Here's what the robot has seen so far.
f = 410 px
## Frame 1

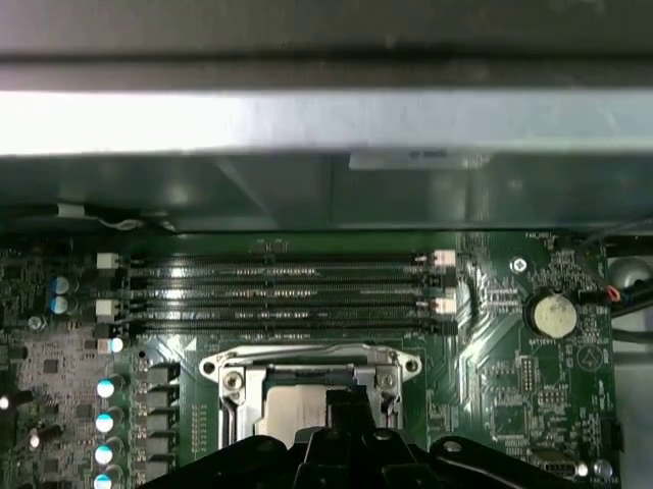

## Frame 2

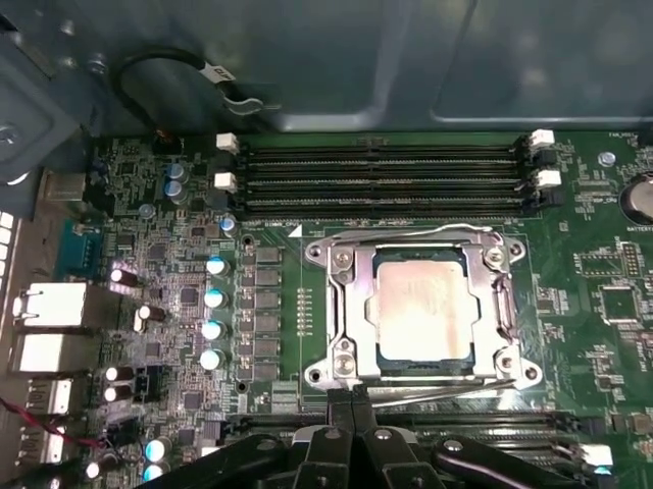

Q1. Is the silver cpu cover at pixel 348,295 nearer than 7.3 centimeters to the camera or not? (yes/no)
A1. No.

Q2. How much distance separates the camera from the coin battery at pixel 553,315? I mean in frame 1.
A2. 18.4 centimeters.

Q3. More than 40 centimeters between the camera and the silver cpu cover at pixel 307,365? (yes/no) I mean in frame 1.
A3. No.

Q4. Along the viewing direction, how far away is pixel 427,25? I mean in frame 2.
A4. 14.2 centimeters.

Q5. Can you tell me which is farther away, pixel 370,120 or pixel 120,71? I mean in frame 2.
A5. Pixel 370,120.

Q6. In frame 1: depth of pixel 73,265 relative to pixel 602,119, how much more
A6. 14.8 centimeters.

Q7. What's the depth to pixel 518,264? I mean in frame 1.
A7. 19.1 centimeters.

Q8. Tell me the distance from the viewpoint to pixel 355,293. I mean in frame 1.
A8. 18.9 centimeters.

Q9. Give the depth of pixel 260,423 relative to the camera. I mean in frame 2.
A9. 16.9 centimeters.

